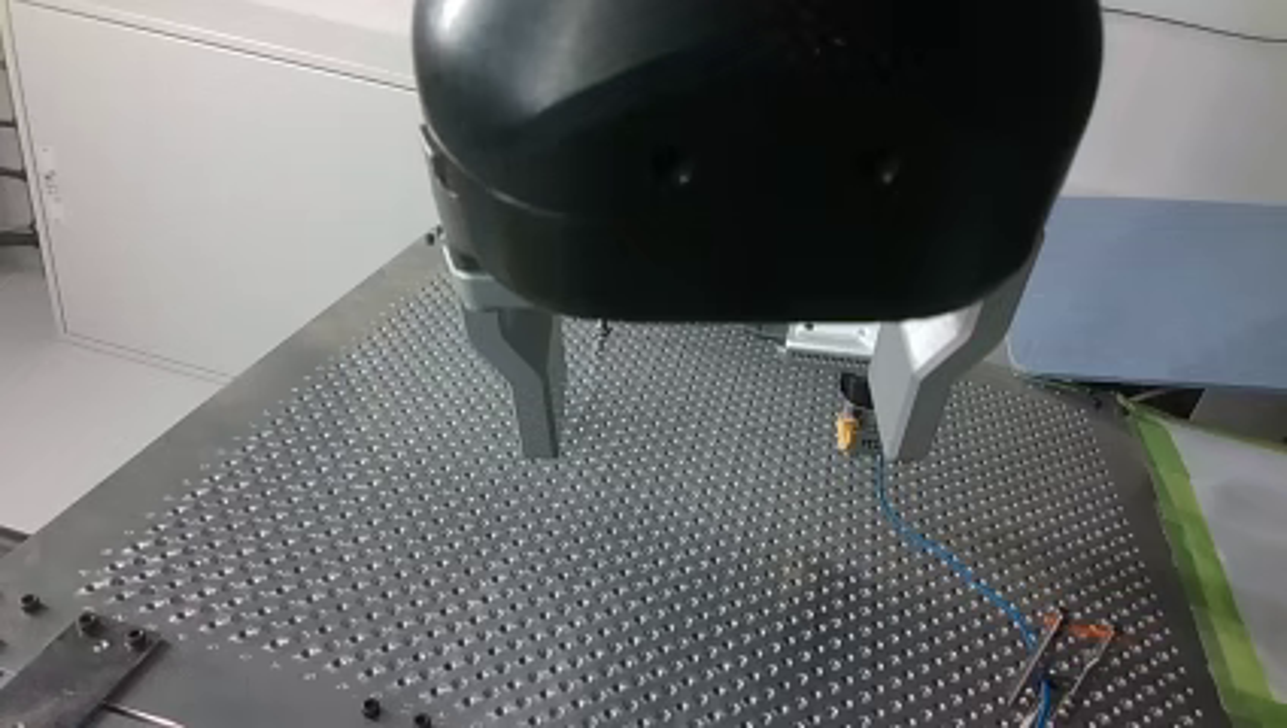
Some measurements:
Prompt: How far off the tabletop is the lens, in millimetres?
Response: 440 millimetres

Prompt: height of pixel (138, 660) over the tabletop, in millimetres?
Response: 0 millimetres

